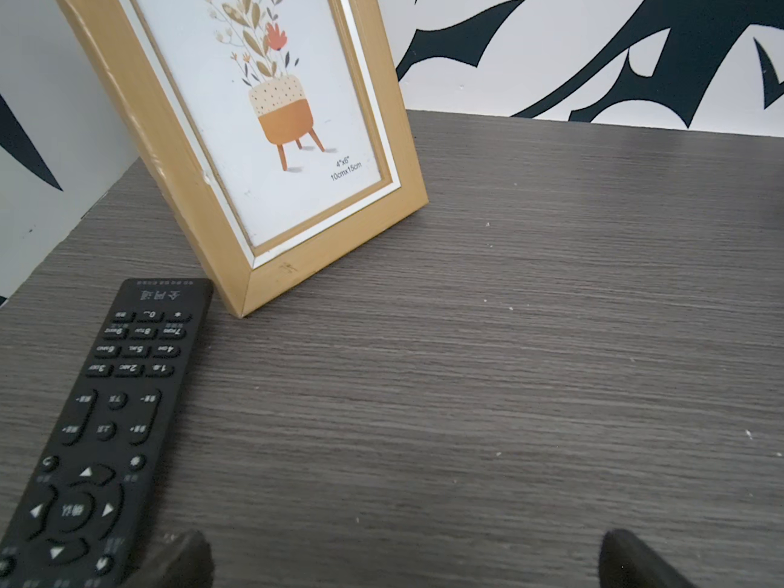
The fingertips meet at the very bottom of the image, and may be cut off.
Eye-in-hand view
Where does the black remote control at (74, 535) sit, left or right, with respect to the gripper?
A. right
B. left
B
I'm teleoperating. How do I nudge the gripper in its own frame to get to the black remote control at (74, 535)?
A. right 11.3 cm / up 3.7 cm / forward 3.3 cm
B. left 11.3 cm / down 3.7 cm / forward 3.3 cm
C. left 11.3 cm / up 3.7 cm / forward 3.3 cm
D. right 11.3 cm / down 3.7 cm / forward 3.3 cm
B
